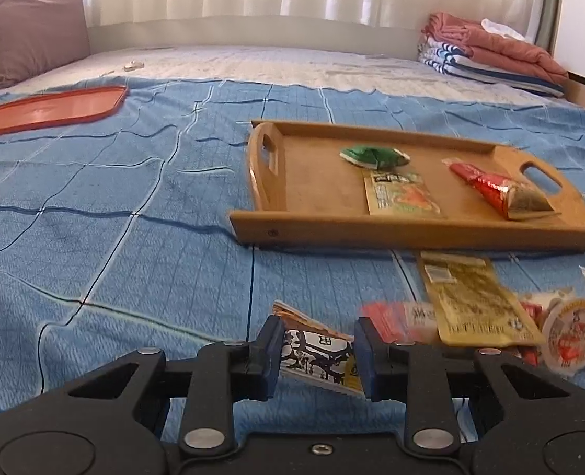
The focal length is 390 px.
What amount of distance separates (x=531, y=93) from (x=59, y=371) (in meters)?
1.554

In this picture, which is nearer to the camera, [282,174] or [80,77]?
[282,174]

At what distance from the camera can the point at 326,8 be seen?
1.440 metres

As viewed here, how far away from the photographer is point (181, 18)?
1439 millimetres

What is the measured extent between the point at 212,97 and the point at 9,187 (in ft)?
1.332

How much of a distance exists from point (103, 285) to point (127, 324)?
4.2 centimetres

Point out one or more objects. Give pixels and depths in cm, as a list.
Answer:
- flat orange packet (402, 197): 33.1 cm
- blue bedspread (62, 226): 28.8 cm
- green packet (374, 155): 40.4 cm
- red cone-shaped packet (502, 192): 32.4 cm

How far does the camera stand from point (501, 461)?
49 millimetres

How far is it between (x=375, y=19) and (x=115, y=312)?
5.367 ft

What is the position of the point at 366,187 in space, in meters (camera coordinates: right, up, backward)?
(0.069, 0.047, -0.357)

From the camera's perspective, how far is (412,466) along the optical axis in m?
0.053

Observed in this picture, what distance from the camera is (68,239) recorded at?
0.275 m

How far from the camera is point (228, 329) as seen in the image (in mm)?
212

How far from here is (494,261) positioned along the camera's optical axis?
0.288 metres

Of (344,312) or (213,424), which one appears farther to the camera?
(344,312)

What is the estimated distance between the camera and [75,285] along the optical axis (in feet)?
0.752

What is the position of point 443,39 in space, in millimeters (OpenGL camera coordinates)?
(606, 813, -1366)

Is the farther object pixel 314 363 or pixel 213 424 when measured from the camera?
pixel 314 363
